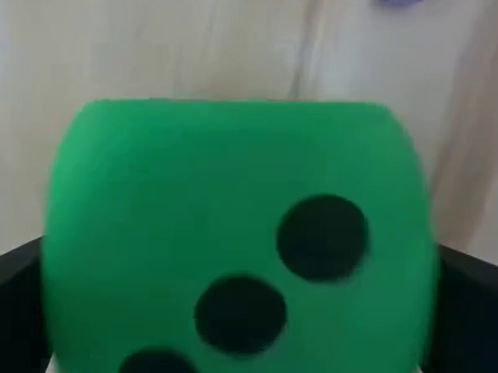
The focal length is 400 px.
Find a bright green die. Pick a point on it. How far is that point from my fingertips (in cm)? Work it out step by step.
Where the fingertips would meet: pixel (229, 239), depth: about 11.0 cm
Bright green die: pixel (239, 248), depth: about 7.3 cm
Ahead = object depth - fingertip depth = 7.3 - 11.0 = -3.7 cm
Right of the fingertips: about -0.1 cm
Down from the fingertips: about -0.5 cm
Straight-line distance = sqrt(ahead^2 + right^2 + down^2) = sqrt((-3.7)^2 + (-0.1)^2 + (-0.5)^2) = 3.7 cm
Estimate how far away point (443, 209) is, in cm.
14.9
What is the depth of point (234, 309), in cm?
7.4
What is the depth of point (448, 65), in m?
0.141
